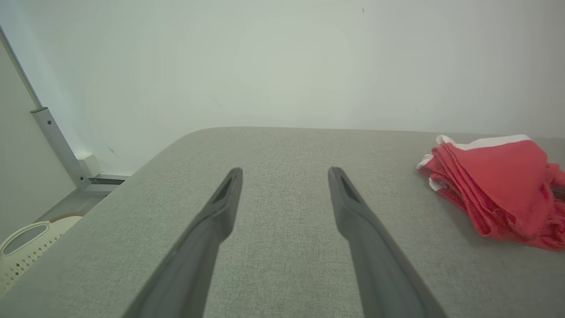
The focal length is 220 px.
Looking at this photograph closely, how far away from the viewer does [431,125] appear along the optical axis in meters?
0.62

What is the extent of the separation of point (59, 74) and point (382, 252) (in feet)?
3.49

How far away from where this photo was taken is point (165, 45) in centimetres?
59.9

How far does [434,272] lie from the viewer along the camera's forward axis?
0.645 ft

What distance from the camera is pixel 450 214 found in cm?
24.6

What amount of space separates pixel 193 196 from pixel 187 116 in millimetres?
488

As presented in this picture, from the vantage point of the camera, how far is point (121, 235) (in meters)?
0.25

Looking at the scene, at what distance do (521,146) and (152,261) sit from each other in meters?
0.47

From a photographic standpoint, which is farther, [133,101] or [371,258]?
[133,101]

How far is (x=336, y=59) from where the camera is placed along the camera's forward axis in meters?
0.56

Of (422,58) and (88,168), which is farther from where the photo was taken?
(88,168)

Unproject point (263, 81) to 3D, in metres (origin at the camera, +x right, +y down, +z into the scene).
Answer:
(-0.055, -0.248, 0.613)

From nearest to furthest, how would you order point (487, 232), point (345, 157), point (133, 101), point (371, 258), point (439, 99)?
1. point (371, 258)
2. point (487, 232)
3. point (345, 157)
4. point (439, 99)
5. point (133, 101)

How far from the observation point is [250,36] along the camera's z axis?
1.845ft

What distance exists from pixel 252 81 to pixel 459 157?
0.53m

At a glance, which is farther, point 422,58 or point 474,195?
point 422,58

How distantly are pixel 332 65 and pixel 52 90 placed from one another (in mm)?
968

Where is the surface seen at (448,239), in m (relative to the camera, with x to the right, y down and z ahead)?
(0.176, 0.076, 0.221)

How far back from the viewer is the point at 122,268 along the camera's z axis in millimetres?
216

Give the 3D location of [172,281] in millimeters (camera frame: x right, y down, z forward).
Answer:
(-29, 30, 55)

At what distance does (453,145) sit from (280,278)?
28.1cm

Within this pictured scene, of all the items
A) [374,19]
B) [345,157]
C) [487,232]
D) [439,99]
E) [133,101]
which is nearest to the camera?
[487,232]

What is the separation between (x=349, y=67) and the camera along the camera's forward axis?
0.57m
